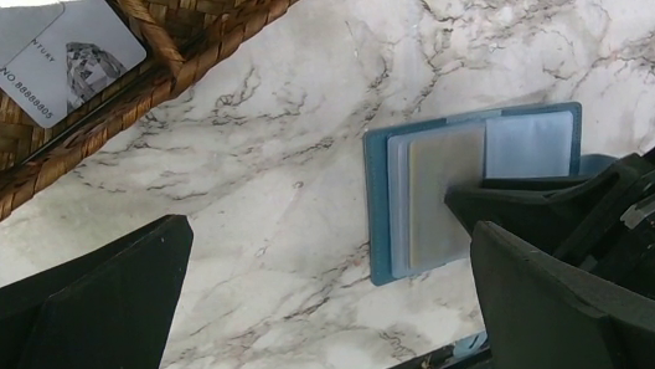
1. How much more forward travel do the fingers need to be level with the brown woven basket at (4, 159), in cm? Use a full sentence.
Looking down the gripper's axis, the fingertips are behind the brown woven basket at (4, 159) by 5.6 cm.
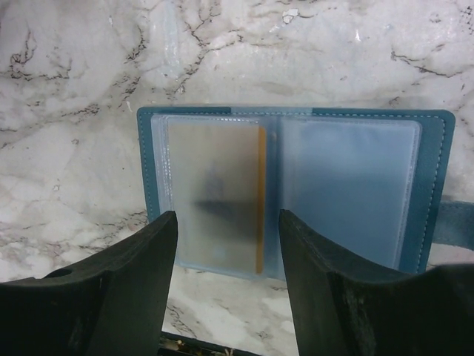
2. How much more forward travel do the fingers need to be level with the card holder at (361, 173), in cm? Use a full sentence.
Looking down the gripper's axis, the fingertips are behind the card holder at (361, 173) by 0.7 cm.
